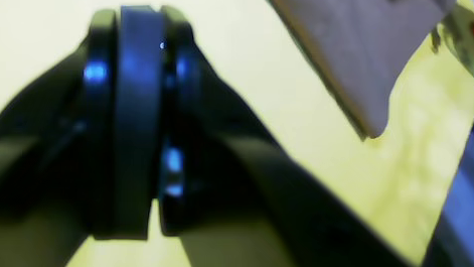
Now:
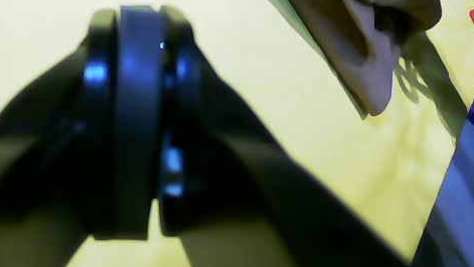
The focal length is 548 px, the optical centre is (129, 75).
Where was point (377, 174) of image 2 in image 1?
[379, 195]
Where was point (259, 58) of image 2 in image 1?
[257, 87]
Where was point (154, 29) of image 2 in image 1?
on the gripper
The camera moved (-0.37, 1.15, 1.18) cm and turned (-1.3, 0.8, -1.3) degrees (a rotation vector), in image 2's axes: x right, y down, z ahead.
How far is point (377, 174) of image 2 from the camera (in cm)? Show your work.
In image 1: (379, 195)
Lens distortion: small
Corrected for the turn = (379, 195) rotated by (1.3, -0.8, 1.3) degrees = (366, 187)
Parallax in y = 187 − 174 = 13 px
Pixels from centre = 187 − 75 = 112 px
Depth = (focal length × move down − pixels from centre × move ahead) / parallax = (548 × 1.15 − 112 × 1.18) / 13 = (630.2 − 132.16) / 13 = 498.04 / 13 = 38.3 cm
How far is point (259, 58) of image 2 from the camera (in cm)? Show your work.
In image 1: (257, 87)
Lens distortion: small
Corrected for the turn = (257, 87) rotated by (1.3, -0.8, 1.3) degrees = (249, 77)
Parallax in y = 77 − 58 = 19 px
Pixels from centre = 77 − 75 = 2 px
Depth = (focal length × move down − pixels from centre × move ahead) / parallax = (548 × 1.15 − 2 × 1.18) / 19 = (630.2 − 2.36) / 19 = 627.84 / 19 = 33.0 cm
